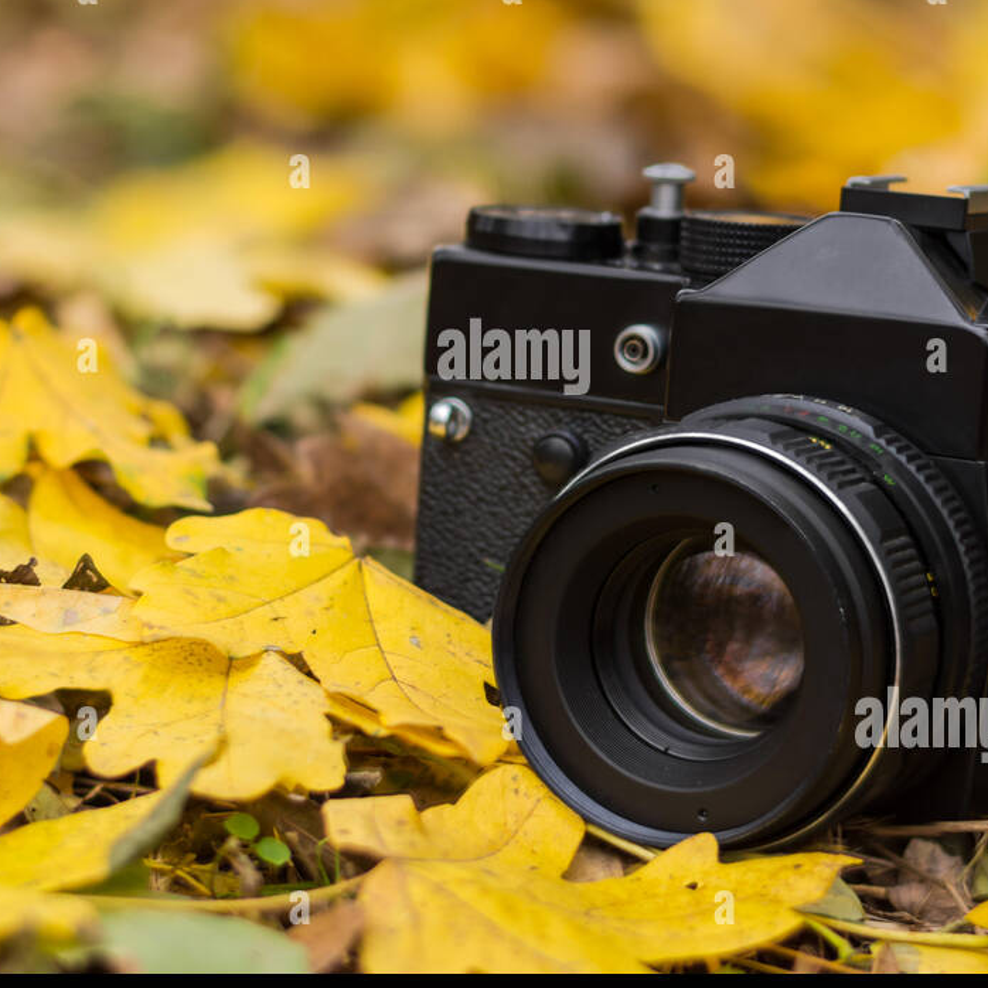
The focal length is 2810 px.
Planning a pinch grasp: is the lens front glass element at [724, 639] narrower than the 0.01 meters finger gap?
no
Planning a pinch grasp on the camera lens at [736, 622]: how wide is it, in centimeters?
approx. 6.3 centimeters
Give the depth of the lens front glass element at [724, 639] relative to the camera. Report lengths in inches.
approx. 16.8 inches
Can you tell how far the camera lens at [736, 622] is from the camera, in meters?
approx. 0.425 meters
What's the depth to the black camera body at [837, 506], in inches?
approx. 15.6 inches
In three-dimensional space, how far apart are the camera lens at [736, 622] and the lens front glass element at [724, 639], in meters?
approx. 0.004 meters
